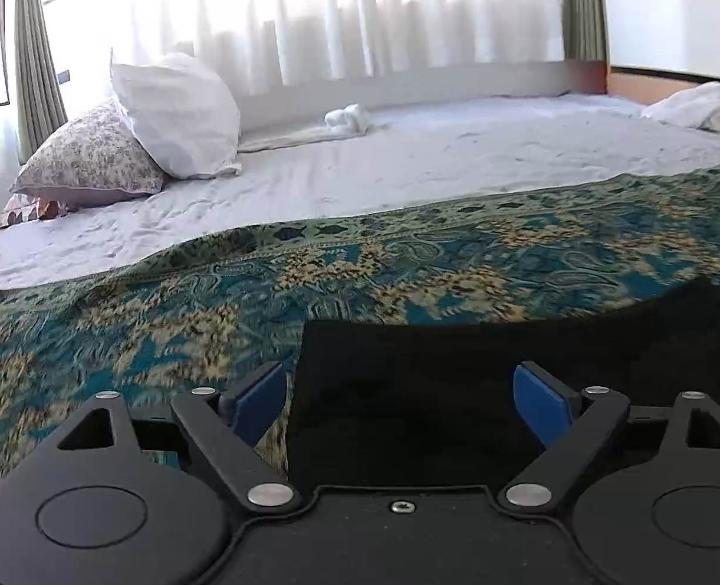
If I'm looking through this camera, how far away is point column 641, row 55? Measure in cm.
116.2cm.
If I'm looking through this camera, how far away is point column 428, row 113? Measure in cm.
132.5cm.
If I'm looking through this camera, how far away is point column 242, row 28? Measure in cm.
136.8cm.
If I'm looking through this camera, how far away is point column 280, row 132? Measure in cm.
135.9cm.
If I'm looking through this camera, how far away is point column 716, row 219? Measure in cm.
40.4cm.
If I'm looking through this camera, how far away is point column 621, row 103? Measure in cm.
120.4cm.
